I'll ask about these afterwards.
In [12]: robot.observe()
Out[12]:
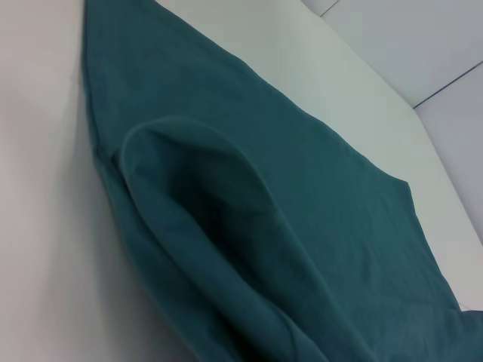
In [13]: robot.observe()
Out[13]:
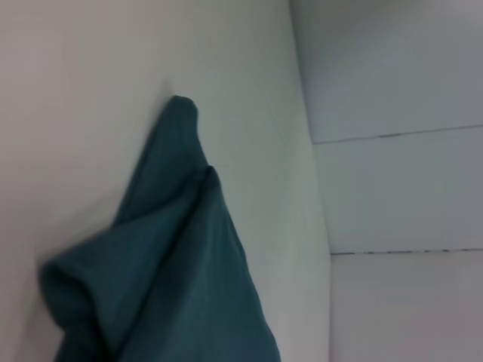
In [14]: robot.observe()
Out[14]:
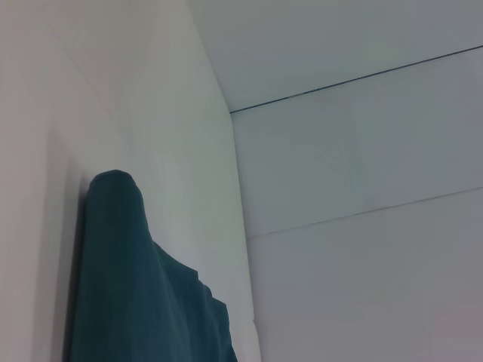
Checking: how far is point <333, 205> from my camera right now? 103.0cm.
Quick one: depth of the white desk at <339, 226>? Maybe 100.0cm.
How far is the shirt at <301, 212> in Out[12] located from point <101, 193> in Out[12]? roughly 20.8cm
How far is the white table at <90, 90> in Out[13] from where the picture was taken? It's about 22.1cm away.
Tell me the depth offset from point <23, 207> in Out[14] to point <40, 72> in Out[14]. 5.3cm.
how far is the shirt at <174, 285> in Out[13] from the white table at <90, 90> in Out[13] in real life I'd say 10.5cm.
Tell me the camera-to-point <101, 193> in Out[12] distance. The depth is 26.3cm.
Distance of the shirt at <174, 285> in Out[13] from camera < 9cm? No
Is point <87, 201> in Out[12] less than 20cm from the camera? No
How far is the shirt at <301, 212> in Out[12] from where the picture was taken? Estimated at 41.9cm.
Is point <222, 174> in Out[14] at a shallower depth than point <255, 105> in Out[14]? Yes
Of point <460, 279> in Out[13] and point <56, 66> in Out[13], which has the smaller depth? Pretty sure it's point <56, 66> in Out[13].
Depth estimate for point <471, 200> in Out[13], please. Somewhere near 109.4cm.
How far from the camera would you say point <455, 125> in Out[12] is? Maybe 103.0cm.
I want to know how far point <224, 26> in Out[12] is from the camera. About 52.2cm.
